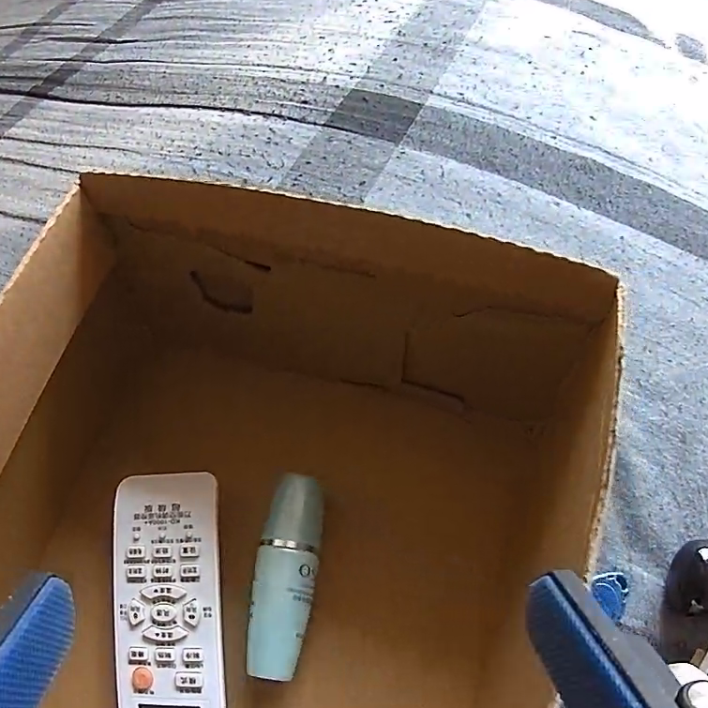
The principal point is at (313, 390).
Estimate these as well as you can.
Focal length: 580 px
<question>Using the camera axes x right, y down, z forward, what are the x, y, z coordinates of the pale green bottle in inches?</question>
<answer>(-0.4, 2.6, 9.0)</answer>
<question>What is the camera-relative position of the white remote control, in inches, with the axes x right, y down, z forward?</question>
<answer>(-2.2, 3.4, 8.8)</answer>
